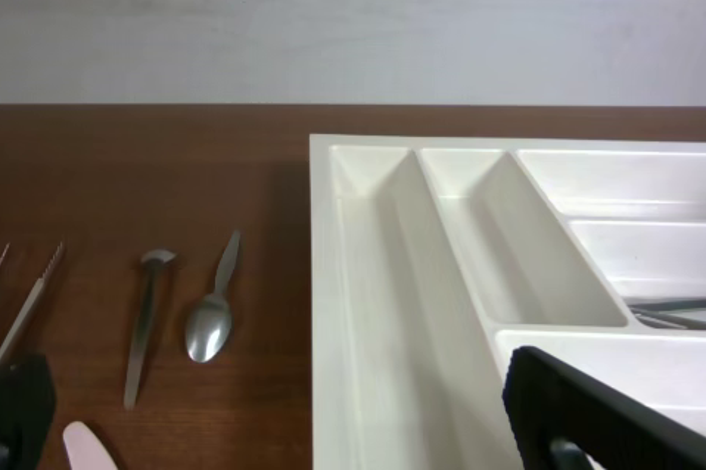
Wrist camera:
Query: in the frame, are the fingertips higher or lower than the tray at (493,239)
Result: The fingertips are lower in the frame.
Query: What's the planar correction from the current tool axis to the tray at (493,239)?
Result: To center the tray at (493,239) on the tool axis, the gripper moves 17 centimetres right and 13 centimetres down.
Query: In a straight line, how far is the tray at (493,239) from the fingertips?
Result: The tray at (493,239) is located 35 centimetres from the end effector's fingertips.
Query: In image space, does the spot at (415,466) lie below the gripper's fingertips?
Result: Yes.
